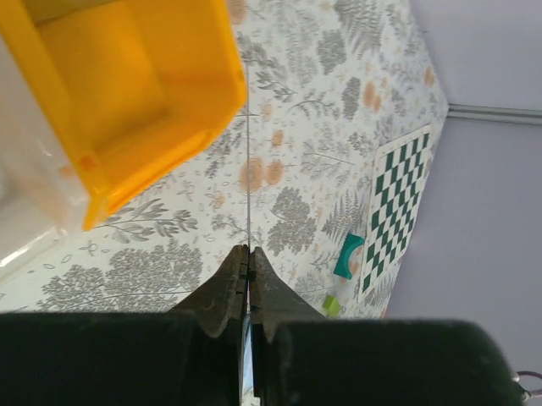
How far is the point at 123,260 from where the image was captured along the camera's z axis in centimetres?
28.4

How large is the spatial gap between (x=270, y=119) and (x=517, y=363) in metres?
0.851

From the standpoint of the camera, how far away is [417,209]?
38.64 inches

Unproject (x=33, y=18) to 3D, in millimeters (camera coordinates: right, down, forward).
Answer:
(-130, -101, 192)

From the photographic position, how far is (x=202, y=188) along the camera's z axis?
335 mm

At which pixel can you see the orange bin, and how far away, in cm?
[120, 94], 24.6 cm

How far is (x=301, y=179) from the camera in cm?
47.3

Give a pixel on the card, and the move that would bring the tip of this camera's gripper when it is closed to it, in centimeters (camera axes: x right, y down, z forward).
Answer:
(397, 203), offset (29.0, -1.9, 67.5)

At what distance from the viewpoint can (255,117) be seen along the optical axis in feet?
1.220

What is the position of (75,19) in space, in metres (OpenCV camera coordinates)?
(-0.117, -0.110, 0.211)

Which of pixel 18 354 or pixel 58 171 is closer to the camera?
pixel 18 354

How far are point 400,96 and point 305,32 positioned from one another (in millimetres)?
346

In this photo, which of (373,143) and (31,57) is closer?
(31,57)

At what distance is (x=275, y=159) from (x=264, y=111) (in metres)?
0.059

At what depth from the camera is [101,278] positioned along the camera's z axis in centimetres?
27.2

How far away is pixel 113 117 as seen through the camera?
0.807 feet

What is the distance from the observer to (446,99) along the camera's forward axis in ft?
3.149

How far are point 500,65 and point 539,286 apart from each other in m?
0.499

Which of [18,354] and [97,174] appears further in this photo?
[97,174]
